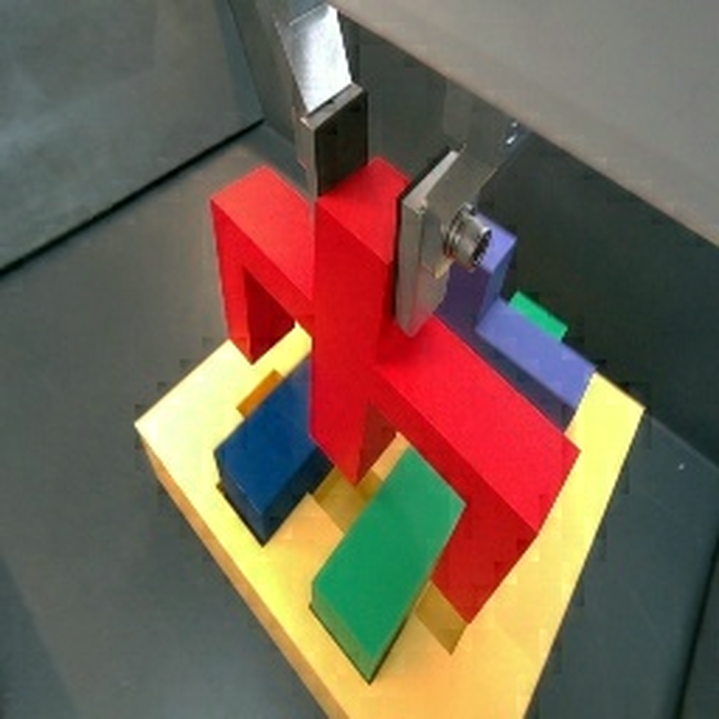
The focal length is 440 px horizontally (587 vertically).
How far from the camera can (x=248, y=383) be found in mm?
279

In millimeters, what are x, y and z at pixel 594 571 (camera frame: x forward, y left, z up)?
(286, -160, -105)

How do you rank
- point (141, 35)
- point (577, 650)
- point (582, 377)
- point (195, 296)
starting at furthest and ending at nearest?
point (141, 35) > point (195, 296) > point (577, 650) > point (582, 377)

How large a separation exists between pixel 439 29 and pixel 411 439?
0.325 ft

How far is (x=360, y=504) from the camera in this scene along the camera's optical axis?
10.43 inches

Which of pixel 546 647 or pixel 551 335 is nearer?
pixel 546 647

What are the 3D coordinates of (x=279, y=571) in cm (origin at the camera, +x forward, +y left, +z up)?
(22.2, 3.7, -8.1)

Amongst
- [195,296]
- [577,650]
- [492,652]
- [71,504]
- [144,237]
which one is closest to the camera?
[492,652]

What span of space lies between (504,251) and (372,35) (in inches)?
10.24

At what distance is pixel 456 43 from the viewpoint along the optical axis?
0.229 ft

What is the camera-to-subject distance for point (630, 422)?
0.921ft

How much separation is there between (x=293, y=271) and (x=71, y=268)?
1.079 feet

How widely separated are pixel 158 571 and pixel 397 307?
221 mm

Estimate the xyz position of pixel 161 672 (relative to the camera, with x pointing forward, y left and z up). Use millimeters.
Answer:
(244, 107, -132)

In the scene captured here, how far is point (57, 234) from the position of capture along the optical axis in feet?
1.325

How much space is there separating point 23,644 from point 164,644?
3.07 inches

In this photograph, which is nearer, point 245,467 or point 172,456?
point 245,467

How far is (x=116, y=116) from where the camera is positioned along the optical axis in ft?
1.439

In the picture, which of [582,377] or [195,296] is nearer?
[582,377]

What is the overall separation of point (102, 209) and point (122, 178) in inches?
1.24

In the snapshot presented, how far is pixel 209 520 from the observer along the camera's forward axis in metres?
0.233

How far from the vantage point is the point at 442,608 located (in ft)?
0.789

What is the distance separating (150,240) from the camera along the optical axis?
0.419m
